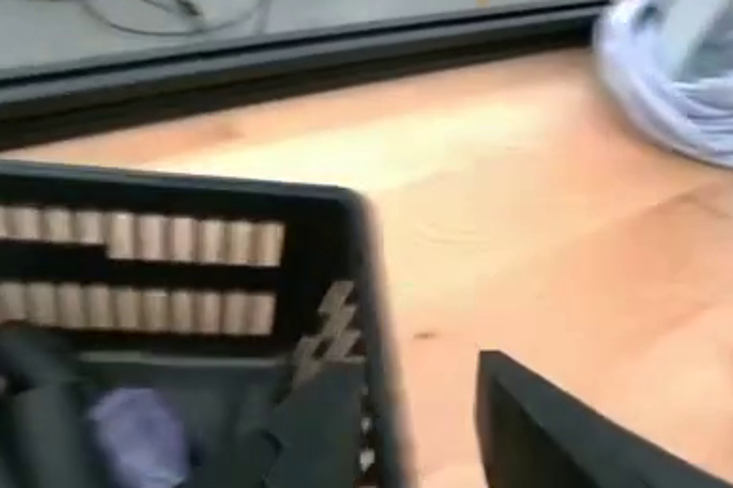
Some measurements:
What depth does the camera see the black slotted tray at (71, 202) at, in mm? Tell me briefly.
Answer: Somewhere near 136mm.
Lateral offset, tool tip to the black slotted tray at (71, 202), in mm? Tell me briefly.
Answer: Maybe 74mm left.
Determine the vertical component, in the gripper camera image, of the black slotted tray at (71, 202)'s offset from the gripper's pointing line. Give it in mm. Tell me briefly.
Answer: Jog 22mm up.
